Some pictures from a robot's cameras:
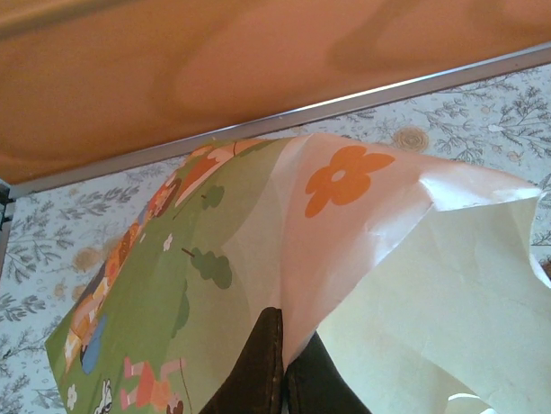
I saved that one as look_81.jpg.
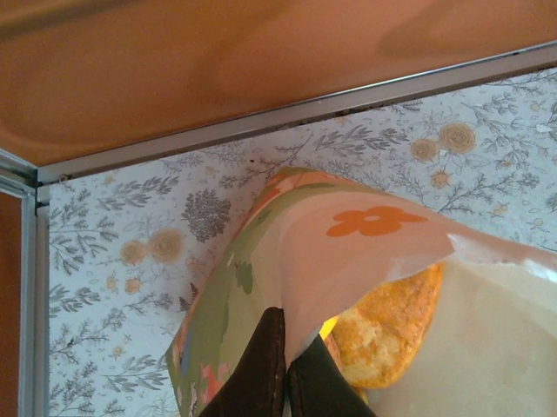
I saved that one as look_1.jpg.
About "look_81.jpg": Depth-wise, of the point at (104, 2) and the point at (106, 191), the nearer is the point at (104, 2).
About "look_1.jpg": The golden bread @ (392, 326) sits 18.9 cm from the camera.
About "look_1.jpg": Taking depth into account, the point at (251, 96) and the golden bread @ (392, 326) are 32.0 cm apart.
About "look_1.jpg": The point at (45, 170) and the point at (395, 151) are 45.9 cm apart.
